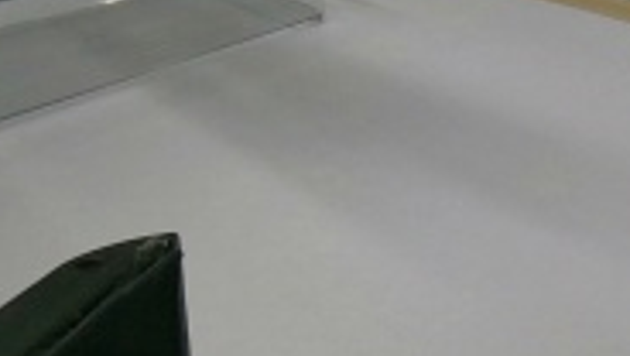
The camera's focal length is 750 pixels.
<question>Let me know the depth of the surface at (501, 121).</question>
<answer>approx. 36 cm</answer>
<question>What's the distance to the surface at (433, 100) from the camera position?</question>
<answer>approx. 39 cm</answer>
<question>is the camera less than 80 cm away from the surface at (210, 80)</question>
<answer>yep</answer>
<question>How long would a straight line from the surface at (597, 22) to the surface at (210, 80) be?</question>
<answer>approx. 24 cm</answer>
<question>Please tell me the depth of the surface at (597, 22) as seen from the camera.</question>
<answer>approx. 45 cm</answer>
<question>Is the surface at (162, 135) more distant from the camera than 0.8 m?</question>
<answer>nope</answer>
